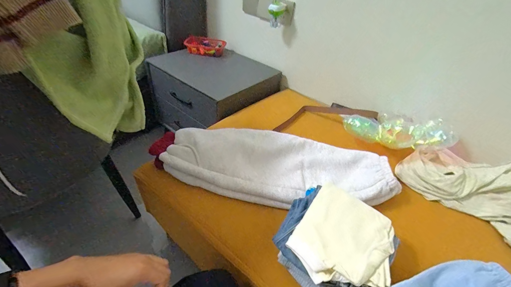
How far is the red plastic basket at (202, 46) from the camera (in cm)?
116.5
